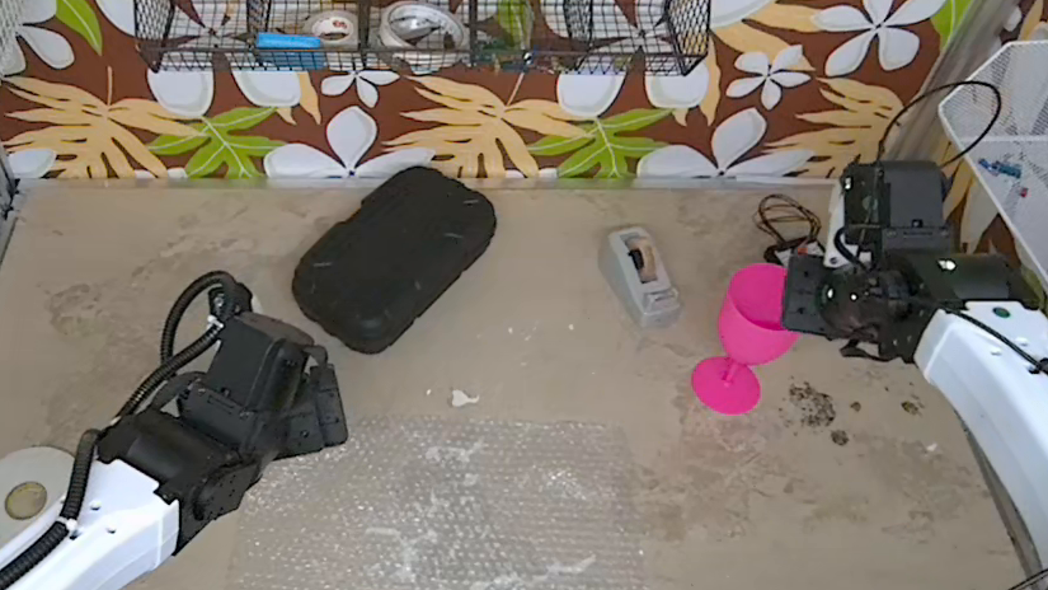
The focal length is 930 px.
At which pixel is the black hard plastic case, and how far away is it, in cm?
(366, 281), 106.3 cm
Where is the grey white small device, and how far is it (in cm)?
(648, 286), 108.4 cm
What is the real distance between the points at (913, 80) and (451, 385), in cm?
68.6
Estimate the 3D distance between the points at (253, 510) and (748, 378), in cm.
56.3
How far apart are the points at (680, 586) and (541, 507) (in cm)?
15.0
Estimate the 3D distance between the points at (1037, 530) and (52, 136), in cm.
112.8
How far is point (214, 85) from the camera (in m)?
1.159
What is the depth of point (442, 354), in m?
1.079
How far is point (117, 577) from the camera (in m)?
0.534
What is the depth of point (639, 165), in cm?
126.2
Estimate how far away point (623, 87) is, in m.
1.158
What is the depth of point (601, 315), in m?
1.102
